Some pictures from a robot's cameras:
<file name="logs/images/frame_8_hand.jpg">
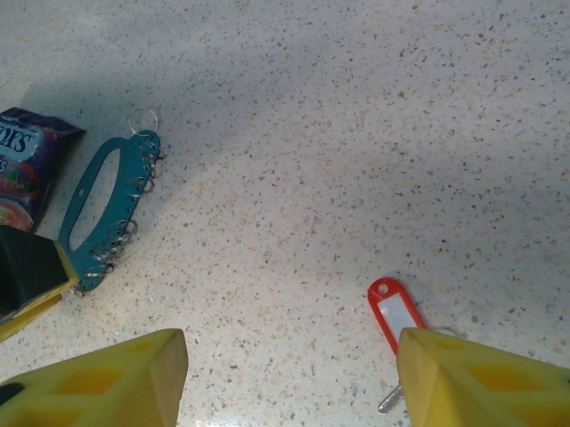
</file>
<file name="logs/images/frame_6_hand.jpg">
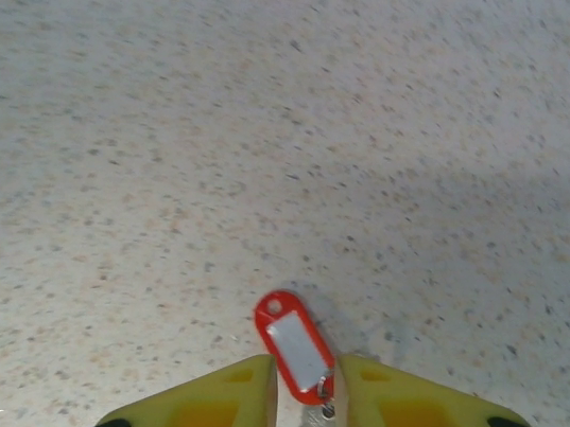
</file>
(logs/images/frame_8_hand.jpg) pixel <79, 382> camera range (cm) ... 7
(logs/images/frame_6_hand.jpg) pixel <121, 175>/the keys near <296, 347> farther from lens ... pixel <121, 175>
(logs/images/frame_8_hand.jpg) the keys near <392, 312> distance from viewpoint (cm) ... 20
